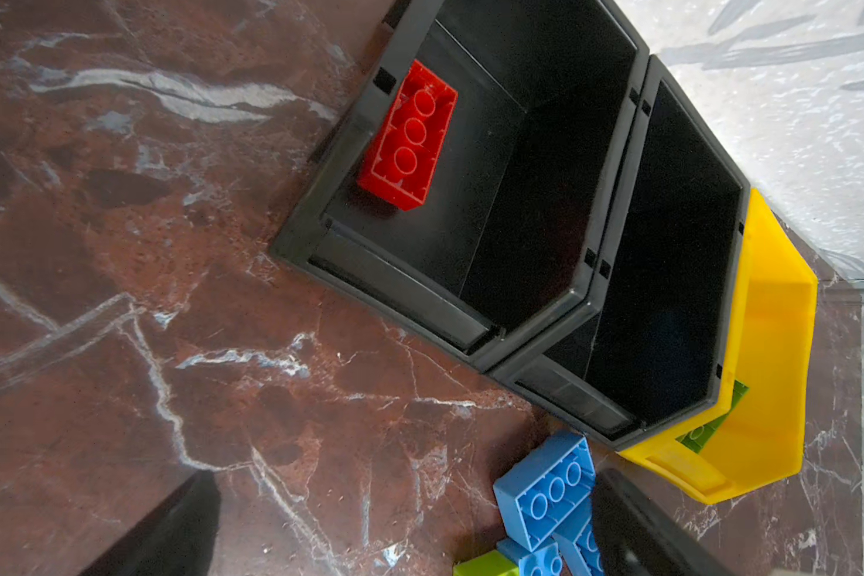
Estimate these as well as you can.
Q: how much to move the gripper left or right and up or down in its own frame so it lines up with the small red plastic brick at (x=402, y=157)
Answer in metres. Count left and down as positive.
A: 0.001, -0.045
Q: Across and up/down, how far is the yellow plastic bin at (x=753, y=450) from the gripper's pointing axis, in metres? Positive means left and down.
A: -0.251, 0.149
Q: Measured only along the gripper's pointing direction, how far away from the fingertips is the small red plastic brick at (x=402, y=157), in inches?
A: 5.5
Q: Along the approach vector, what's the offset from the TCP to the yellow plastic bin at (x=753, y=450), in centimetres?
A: 13.5
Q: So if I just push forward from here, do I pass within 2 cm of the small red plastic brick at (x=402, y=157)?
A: No
